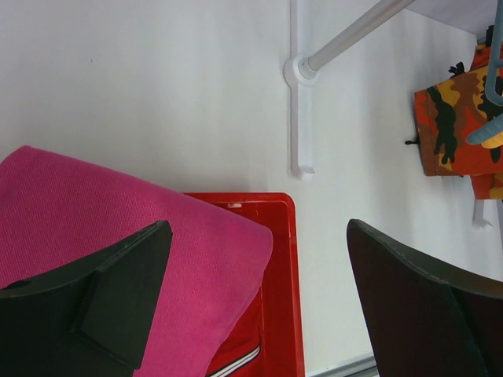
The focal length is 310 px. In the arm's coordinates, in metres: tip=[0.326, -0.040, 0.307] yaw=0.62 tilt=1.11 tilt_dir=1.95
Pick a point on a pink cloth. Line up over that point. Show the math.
Pink cloth: at (67, 207)
Where the gripper would land: (186, 236)
Error right in the picture ~ -0.099 m
Error up in the picture ~ 0.020 m
Picture right, in the arm's axes = (cos(yaw), sin(yaw)) = (cos(0.62), sin(0.62)) = (0.814, 0.581)
Picture up, in the arm's axes = (-sin(yaw), cos(yaw)) = (-0.581, 0.814)
Move = error right * picture right + error up * picture up = -0.099 * (0.814, 0.581) + 0.020 * (-0.581, 0.814) = (-0.092, -0.041) m
Goal = tip + move = (0.326, -0.040) + (-0.092, -0.041) = (0.234, -0.081) m
Length of the move = sqrt((-0.092)**2 + (-0.041)**2) = 0.101 m
Already lined up (within 0.02 m)? 0.101 >= 0.02, so no
